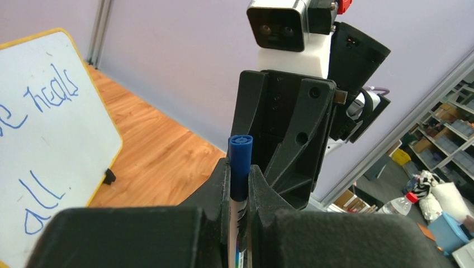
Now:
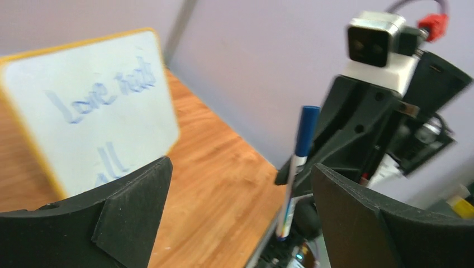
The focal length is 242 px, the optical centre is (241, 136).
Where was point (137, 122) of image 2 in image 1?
[64, 140]
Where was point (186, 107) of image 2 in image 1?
[127, 109]
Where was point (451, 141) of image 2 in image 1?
[381, 112]
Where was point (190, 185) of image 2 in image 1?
[144, 193]
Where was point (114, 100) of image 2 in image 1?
[24, 121]
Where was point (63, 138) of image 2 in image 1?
out of view
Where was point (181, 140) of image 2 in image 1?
[125, 148]
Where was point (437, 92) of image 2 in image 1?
[362, 70]
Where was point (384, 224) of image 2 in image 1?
on the gripper
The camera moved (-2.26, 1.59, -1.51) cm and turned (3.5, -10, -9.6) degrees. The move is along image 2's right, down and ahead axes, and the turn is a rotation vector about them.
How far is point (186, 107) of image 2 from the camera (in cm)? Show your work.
Match in image 1: (127, 109)
Lens distortion: small
Without the rotation = (127, 109) rotated by (-3.5, 10, 9.6) degrees = (180, 111)
Parallax in x = 180 − 186 = -6 px, too small to triangulate
Estimated depth ≈ 82.0 cm
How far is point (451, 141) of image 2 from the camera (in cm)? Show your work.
Match in image 1: (381, 112)
Lens distortion: small
Without the rotation = (381, 112) rotated by (-3.5, 10, 9.6) degrees = (445, 155)
Parallax in y = 155 − 141 = 14 px
Pixels from centre = 155 − 136 = 19 px
Depth = (focal length × move down − pixels from centre × move ahead) / parallax = (242 × 1.59 − 19 × (-1.51)) / 14 = (384.78 − (-28.69)) / 14 = 413.47 / 14 = 29.5 cm
